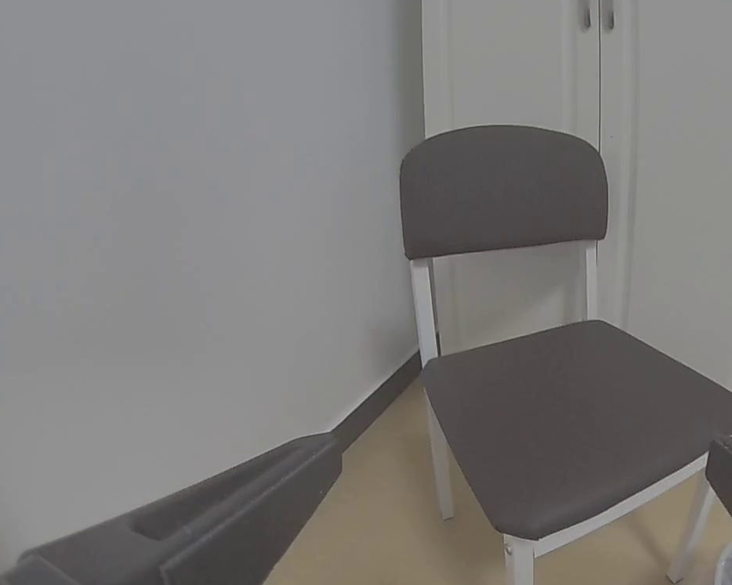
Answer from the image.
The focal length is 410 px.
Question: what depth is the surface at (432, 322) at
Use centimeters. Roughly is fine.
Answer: About 67 cm.

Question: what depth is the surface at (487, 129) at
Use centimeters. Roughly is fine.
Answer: About 60 cm.

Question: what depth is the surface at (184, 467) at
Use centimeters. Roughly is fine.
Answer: About 77 cm.

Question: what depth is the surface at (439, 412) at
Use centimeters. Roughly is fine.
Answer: About 56 cm.

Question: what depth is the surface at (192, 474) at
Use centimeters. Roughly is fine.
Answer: About 78 cm.

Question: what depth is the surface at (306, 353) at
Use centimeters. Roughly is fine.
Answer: About 101 cm.

